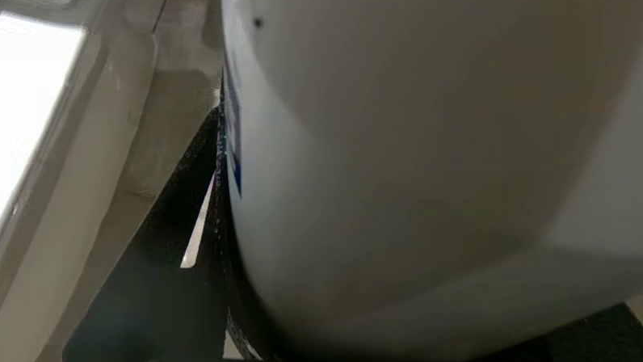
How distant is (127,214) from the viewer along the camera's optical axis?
2.212 feet

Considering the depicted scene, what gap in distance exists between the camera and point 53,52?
27.8 centimetres

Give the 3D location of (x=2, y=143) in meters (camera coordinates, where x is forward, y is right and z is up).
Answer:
(0.269, -0.171, 0.020)

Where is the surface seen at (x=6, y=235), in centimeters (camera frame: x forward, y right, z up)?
(27.2, -16.9, -2.9)

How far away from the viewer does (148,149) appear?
2.303ft

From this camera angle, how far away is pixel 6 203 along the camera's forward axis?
0.878 ft

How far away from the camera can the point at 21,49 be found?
274 mm

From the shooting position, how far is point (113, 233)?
666 millimetres

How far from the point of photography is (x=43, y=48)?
276mm

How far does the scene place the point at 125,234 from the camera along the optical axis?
2.204 ft

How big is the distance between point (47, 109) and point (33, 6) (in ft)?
0.183

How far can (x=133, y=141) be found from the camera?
0.701m

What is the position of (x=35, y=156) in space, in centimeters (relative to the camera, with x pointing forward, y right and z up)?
(27.6, -15.7, 1.3)
